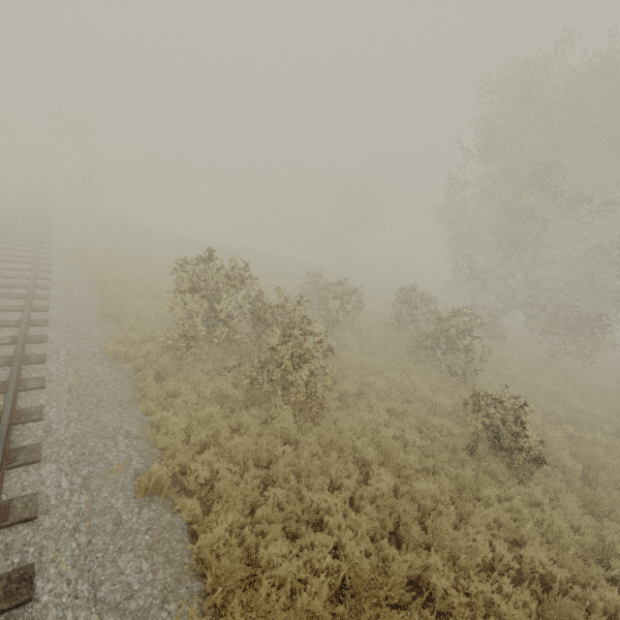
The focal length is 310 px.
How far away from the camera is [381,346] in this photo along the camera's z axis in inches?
583

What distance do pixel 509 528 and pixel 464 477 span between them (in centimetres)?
113

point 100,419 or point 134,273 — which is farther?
point 134,273

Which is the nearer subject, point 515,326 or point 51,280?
point 51,280

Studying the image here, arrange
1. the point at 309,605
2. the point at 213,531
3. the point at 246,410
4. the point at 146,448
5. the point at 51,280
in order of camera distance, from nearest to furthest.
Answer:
the point at 309,605, the point at 213,531, the point at 146,448, the point at 246,410, the point at 51,280

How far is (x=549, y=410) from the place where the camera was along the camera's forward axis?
12.4m

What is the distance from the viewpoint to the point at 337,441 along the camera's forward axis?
7727mm

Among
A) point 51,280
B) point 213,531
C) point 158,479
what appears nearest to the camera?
point 213,531

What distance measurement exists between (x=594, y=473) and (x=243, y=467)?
970 centimetres

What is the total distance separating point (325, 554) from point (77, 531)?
11.7ft

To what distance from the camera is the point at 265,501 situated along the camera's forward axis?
594cm

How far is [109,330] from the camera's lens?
31.6 ft

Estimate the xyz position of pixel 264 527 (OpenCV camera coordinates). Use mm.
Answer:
(-759, 3667, 5227)

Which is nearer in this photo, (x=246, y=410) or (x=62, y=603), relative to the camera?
(x=62, y=603)

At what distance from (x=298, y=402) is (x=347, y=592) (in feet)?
14.4

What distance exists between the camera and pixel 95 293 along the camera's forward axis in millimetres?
12148

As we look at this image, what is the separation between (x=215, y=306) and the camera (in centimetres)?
960

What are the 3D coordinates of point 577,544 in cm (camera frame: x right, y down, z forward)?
(554, 486, 641)

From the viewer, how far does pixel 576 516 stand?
23.2 feet

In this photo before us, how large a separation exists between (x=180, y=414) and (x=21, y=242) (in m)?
14.7

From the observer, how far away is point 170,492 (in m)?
5.20
